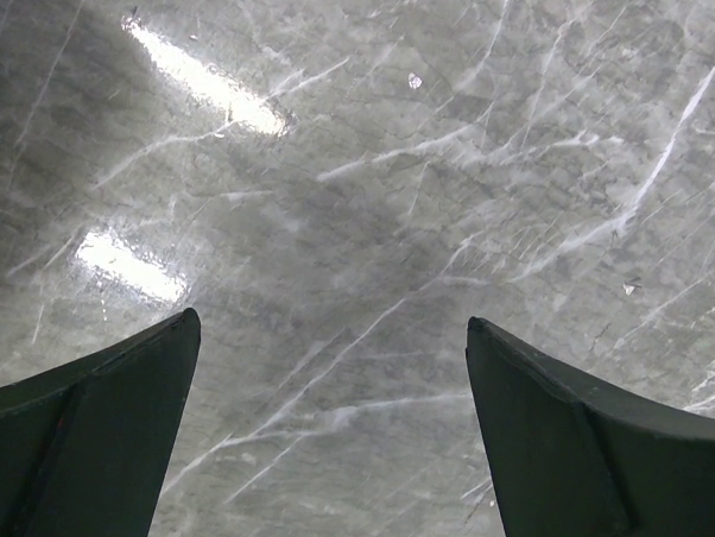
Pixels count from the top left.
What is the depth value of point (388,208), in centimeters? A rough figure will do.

24

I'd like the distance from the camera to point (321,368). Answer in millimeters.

250

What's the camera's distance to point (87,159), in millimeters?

204

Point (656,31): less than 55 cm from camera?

yes

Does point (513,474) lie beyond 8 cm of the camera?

yes

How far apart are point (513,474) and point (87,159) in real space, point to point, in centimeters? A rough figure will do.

21

